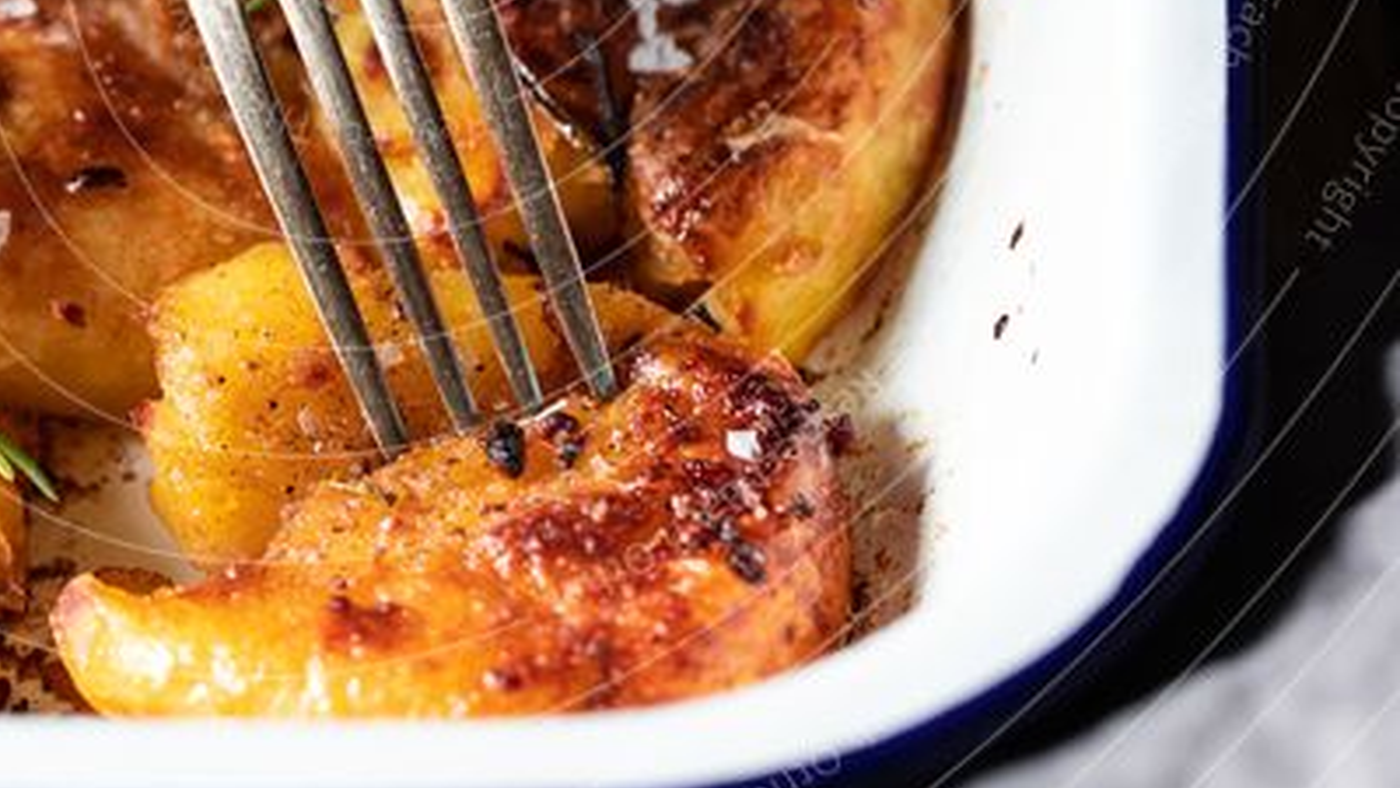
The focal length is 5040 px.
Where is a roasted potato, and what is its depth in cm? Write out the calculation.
Location: (516, 565)
Opposite edges: (75, 677), (838, 488)
Size in pixels = sqrt((838 - 75)^2 + (677 - 488)^2) = 786 px
Actual size: about 6.2 cm
Distance = focal length * actual size / size in pixels = 5040 * 6.2 / 786 = 39.8 cm
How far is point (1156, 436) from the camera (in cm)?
39.4
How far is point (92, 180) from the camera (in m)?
0.43
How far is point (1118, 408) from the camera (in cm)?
39.8
